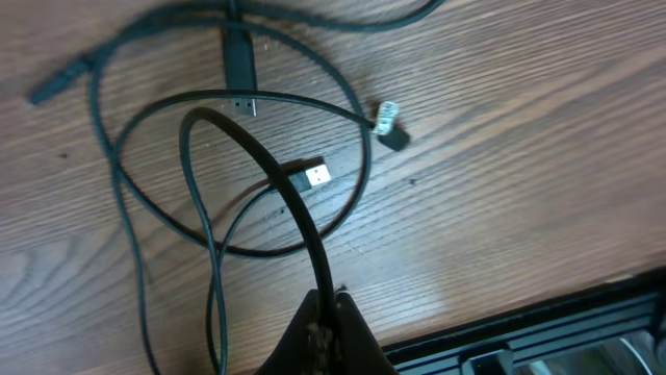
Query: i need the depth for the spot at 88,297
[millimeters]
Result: about 238 millimeters
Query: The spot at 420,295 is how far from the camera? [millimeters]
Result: about 275 millimeters
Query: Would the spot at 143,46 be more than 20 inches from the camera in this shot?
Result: no
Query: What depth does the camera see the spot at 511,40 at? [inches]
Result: about 6.9 inches
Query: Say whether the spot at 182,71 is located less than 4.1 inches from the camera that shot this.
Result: no
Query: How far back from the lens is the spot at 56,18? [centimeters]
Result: about 14.8 centimeters
